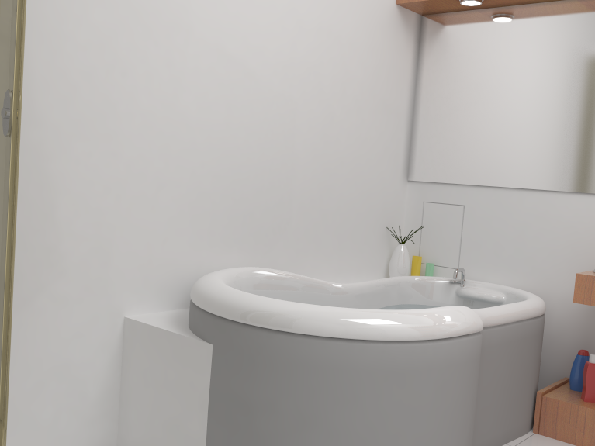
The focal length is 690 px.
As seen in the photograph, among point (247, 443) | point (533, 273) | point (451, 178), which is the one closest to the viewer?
point (247, 443)

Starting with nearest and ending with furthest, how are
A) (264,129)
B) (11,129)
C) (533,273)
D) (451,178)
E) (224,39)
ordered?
(11,129), (224,39), (264,129), (533,273), (451,178)

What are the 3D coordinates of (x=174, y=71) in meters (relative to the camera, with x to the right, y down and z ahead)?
(-0.44, -0.54, 2.46)

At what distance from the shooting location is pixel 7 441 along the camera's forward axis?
210 centimetres

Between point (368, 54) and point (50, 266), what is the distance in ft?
6.27

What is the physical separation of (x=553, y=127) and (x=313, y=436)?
2049 millimetres

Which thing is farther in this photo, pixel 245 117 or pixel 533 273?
pixel 533 273

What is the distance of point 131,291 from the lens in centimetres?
241

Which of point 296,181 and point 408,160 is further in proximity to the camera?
point 408,160

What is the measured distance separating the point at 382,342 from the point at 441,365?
22 cm

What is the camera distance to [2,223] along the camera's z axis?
161 centimetres

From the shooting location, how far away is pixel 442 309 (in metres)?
2.12

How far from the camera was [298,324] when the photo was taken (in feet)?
6.38

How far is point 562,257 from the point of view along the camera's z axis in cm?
326

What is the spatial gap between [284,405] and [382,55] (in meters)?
2.07

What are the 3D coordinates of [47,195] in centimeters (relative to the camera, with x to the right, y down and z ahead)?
(-78, -9, 212)

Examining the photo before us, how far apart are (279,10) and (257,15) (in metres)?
0.14

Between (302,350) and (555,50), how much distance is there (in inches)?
83.9

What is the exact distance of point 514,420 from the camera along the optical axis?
113 inches

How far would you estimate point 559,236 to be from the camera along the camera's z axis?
327 cm

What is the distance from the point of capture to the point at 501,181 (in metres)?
3.44

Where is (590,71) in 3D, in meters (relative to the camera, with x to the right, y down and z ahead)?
(1.33, -0.69, 3.17)
